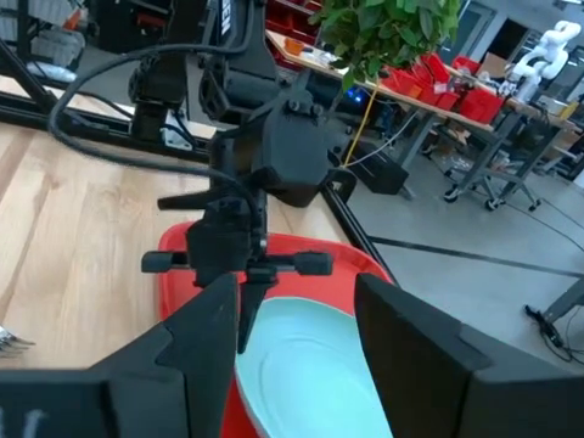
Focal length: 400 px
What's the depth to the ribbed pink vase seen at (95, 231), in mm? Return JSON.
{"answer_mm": null}

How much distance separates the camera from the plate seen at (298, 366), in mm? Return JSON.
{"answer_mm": 423}

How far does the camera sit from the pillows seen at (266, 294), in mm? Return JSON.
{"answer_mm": null}

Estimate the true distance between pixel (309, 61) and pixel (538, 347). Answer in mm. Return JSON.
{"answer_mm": 2168}

